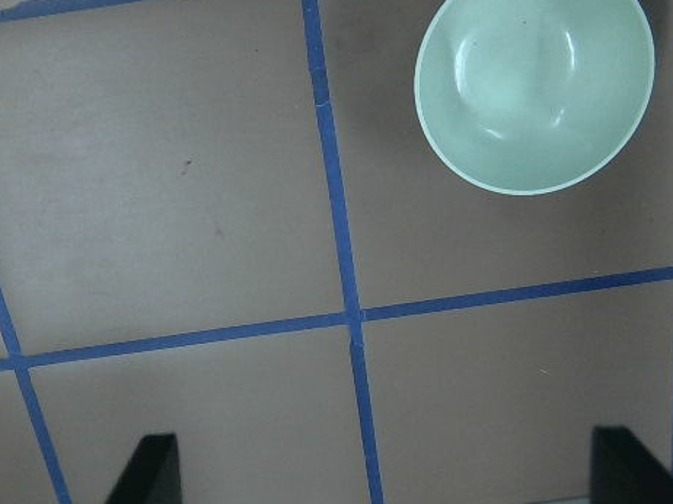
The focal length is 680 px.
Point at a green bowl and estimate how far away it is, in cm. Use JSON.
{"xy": [536, 63], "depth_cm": 42.3}
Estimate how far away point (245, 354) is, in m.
0.492
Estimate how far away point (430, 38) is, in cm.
38.4
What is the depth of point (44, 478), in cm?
52.1
